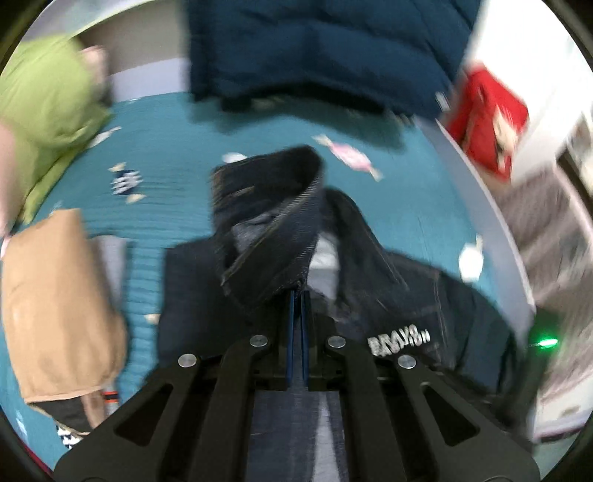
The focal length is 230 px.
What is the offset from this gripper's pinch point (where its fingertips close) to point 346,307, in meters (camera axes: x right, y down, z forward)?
(0.068, 0.056, 0.166)

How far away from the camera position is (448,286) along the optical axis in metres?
0.333

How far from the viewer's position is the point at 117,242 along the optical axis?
299 mm

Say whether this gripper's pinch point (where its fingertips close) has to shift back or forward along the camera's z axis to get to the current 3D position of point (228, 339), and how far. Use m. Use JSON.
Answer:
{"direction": "forward", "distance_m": 0.127}

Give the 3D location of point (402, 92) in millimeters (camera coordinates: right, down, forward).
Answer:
(208, -290, 343)

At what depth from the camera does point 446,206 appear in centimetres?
45.6

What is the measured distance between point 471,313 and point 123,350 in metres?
0.544

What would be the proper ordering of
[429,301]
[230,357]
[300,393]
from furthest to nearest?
[429,301]
[300,393]
[230,357]

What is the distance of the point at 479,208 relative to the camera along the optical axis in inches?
17.31

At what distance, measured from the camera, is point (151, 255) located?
1.005 ft

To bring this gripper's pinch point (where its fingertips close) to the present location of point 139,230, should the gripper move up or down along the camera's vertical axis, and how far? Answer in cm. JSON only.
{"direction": "up", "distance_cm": 5.2}

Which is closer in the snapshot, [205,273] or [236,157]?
[205,273]

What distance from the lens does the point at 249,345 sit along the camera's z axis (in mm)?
74

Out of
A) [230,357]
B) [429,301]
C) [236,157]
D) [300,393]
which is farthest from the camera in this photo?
[236,157]

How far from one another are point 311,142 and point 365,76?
21.1 cm

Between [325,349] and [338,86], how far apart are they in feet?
1.557

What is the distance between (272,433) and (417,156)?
69.0 cm

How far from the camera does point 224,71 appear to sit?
30.7cm

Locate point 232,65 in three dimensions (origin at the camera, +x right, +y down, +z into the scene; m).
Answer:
(-0.112, -0.305, 0.301)

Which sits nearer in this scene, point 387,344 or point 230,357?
point 230,357

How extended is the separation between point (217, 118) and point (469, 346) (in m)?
0.755

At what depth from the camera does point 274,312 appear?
0.097m

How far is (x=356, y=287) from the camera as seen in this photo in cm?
30.3

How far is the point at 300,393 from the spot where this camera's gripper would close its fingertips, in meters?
0.185

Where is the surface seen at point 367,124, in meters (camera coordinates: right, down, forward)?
(0.215, -0.350, 0.602)

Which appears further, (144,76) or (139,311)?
(144,76)

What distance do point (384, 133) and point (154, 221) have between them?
2.073ft
